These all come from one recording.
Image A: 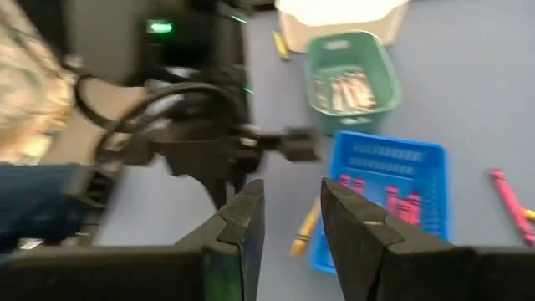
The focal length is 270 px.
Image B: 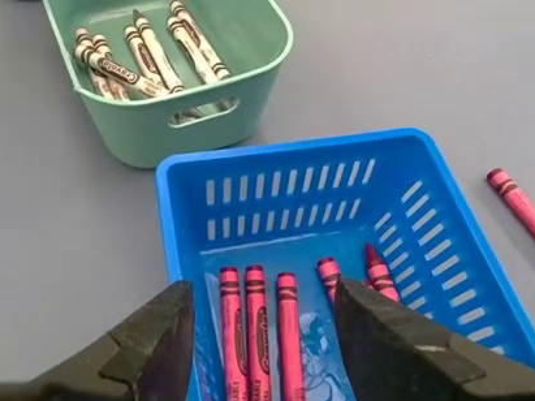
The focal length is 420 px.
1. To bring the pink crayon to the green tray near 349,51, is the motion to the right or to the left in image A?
Left
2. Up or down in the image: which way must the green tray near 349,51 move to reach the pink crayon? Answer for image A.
Down
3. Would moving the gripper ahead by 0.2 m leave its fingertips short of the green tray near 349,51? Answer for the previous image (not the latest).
Yes
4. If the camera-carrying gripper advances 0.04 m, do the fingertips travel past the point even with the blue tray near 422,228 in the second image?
No
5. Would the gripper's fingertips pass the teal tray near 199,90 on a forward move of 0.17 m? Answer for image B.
Yes
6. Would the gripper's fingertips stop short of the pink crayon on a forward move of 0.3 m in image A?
No
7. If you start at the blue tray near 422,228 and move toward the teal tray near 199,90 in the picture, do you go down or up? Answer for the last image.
Up
